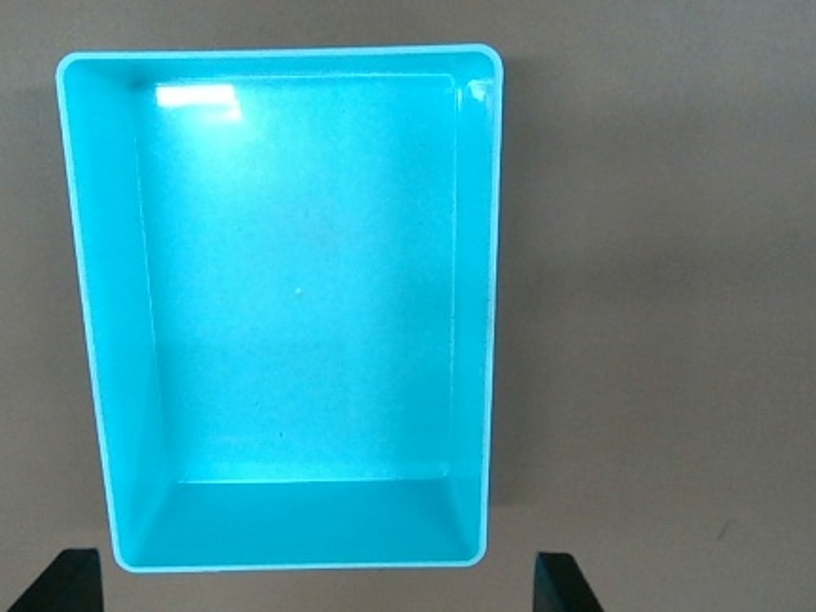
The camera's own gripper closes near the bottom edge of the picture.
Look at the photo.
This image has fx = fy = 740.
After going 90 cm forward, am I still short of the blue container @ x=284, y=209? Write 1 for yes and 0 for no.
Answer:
0
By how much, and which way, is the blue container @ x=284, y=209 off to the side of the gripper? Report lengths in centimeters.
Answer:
Something like 4.6 cm to the left.
